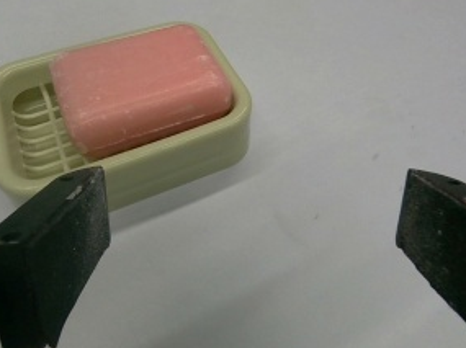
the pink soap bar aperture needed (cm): 7.5
